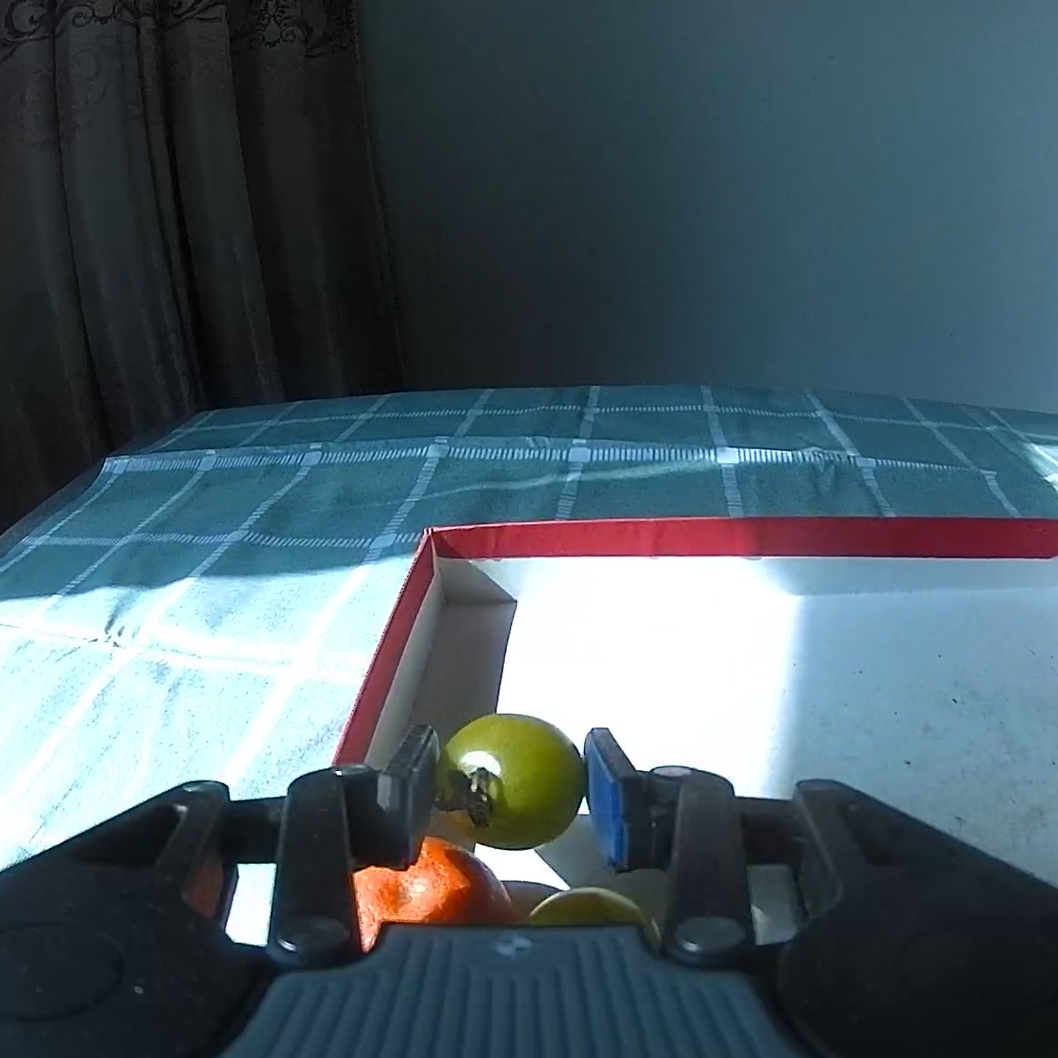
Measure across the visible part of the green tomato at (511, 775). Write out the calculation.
Real size ≈ 2.9 cm
Edge pixels: (504, 849), (517, 715)
Size in the image = √((517 − 504)² + (849 − 715)²) = 135 px
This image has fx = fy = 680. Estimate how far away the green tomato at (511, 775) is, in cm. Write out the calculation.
Distance = focal length × real size / size in the image = 680 × 2.9 / 135 = 14.6 cm
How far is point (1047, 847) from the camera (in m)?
0.148
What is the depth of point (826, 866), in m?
0.070
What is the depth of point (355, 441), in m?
0.444
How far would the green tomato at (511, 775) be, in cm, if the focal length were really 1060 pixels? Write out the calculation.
Distance = focal length × real size / size in the image = 1060 × 2.9 / 135 = 22.8 cm
